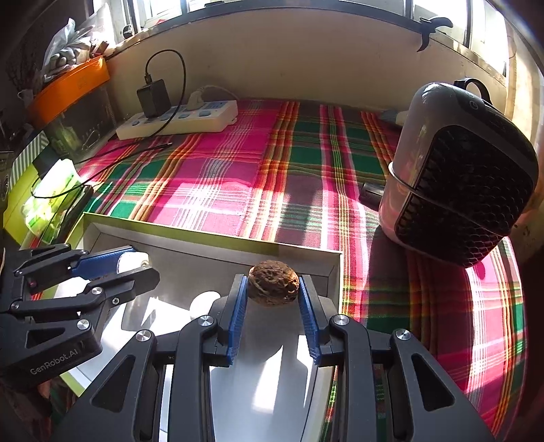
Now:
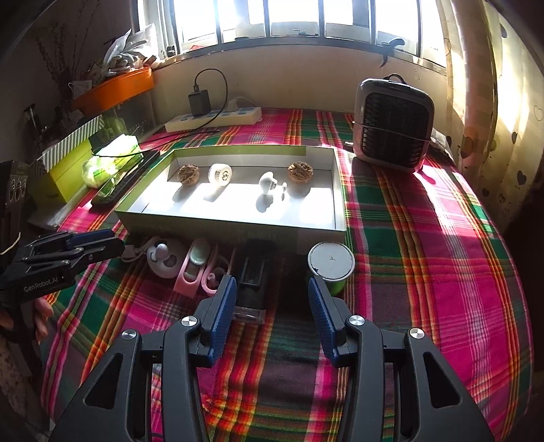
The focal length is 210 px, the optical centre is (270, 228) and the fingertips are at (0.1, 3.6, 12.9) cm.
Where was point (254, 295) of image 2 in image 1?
out of view
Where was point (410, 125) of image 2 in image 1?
[492, 205]
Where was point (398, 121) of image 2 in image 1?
[474, 194]
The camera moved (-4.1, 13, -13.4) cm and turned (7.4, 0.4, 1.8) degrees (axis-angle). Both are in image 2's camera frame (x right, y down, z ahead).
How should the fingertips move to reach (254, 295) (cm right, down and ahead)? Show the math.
In image 1: out of view, so can't triangulate
Depth ≈ 13.9 cm
Right of the camera ≈ -1.1 cm
Down from the camera ≈ 4.6 cm
Offset = (right, down, depth) − fingertips = (-1.1, 4.6, 13.9) − (0.1, 3.6, 12.9) = (-1.2, 1.0, 1.0) cm
Would closing now pinch that exact spot? maybe
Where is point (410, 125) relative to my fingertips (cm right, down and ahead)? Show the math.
In image 1: (492, 205)
Lens distortion: too large to triangulate
Depth ≈ 20.9 cm
Right of the camera ≈ 18.8 cm
Down from the camera ≈ -13.7 cm
Offset = (right, down, depth) − fingertips = (18.8, -13.7, 20.9) − (0.1, 3.6, 12.9) = (18.7, -17.3, 8.0) cm
Would closing now pinch that exact spot? no
